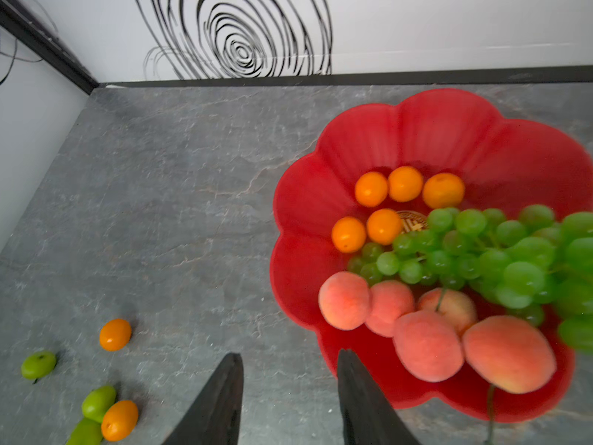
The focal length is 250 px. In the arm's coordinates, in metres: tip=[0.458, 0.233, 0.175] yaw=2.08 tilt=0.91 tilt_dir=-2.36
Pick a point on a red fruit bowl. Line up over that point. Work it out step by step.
Red fruit bowl: at (519, 164)
Going straight down, the gripper lands at: (334, 347)
Error right in the image: about 0.163 m
Error up in the image: about 0.130 m
Image right, in the arm's axes = (cos(yaw), sin(yaw)) = (cos(2.08), sin(2.08)) = (-0.487, 0.873)
Image up, in the arm's axes = (-sin(yaw), cos(yaw)) = (-0.873, -0.487)
Move = error right * image right + error up * image up = 0.163 * (-0.487, 0.873) + 0.130 * (-0.873, -0.487) = (-0.193, 0.079) m
Target = tip + move = (0.458, 0.233) + (-0.193, 0.079) = (0.265, 0.312) m
Length of the move = sqrt((-0.193)^2 + 0.079^2) = 0.209 m
Lined up before moving (within 0.02 m)? 0.209 >= 0.02, so no
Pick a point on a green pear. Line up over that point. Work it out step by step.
Green pear: at (99, 401)
Going straight down, the gripper lands at: (334, 347)
Error right in the image: about -0.266 m
Error up in the image: about -0.054 m
Image right, in the arm's axes = (cos(yaw), sin(yaw)) = (cos(2.08), sin(2.08)) = (-0.487, 0.873)
Image up, in the arm's axes = (-sin(yaw), cos(yaw)) = (-0.873, -0.487)
Move = error right * image right + error up * image up = -0.266 * (-0.487, 0.873) + (-0.054) * (-0.873, -0.487) = (0.177, -0.206) m
Target = tip + move = (0.458, 0.233) + (0.177, -0.206) = (0.635, 0.027) m
Length of the move = sqrt(0.177^2 + (-0.206)^2) = 0.272 m
Lined up before moving (within 0.02 m)? 0.272 >= 0.02, so no
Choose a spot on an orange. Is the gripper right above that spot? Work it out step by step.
Orange: at (406, 178)
Going straight down, the gripper lands at: (334, 347)
Error right in the image: about 0.076 m
Error up in the image: about 0.136 m
Image right, in the arm's axes = (cos(yaw), sin(yaw)) = (cos(2.08), sin(2.08)) = (-0.487, 0.873)
Image up, in the arm's axes = (-sin(yaw), cos(yaw)) = (-0.873, -0.487)
Move = error right * image right + error up * image up = 0.076 * (-0.487, 0.873) + 0.136 * (-0.873, -0.487) = (-0.156, 0.000) m
Target = tip + move = (0.458, 0.233) + (-0.156, 0.000) = (0.302, 0.233) m
Length of the move = sqrt((-0.156)^2 + 0.000^2) = 0.156 m
Lined up (within 0.02 m)? 0.156 >= 0.02, so no
